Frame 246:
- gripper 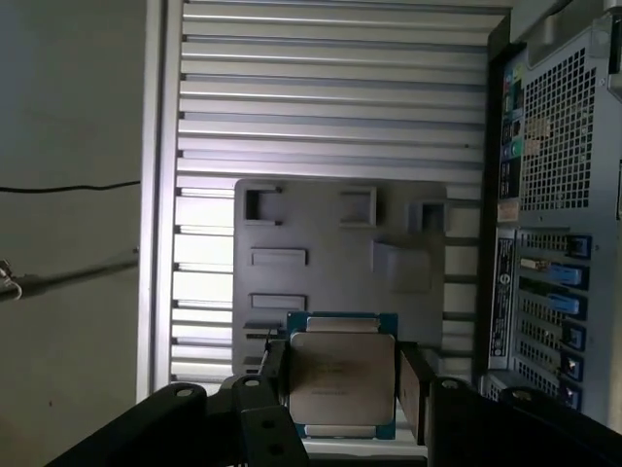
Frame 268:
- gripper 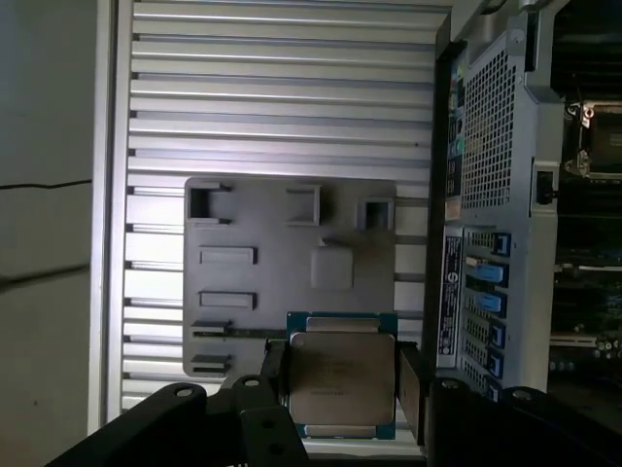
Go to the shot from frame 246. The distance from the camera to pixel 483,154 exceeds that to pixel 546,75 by 84 mm.
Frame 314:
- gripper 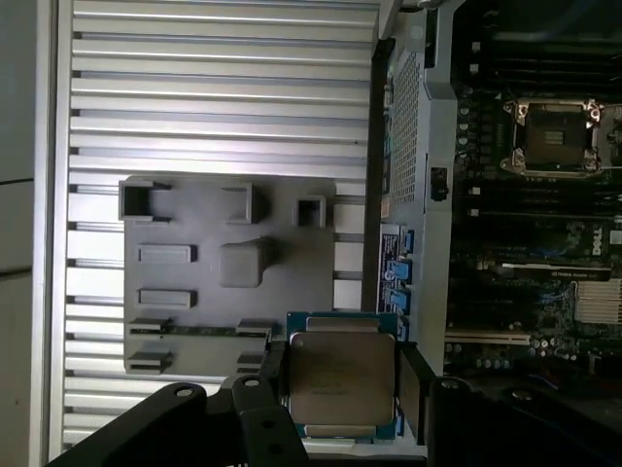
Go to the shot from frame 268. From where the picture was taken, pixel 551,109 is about 224 mm away.
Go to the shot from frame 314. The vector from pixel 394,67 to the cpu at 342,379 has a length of 288 mm.
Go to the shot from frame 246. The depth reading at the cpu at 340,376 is 156 mm.
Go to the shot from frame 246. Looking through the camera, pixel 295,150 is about 400 mm away.
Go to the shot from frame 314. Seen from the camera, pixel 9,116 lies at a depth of 1249 mm.
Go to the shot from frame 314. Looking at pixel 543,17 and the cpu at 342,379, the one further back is pixel 543,17.
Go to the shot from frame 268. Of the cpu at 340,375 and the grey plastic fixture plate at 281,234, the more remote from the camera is the grey plastic fixture plate.
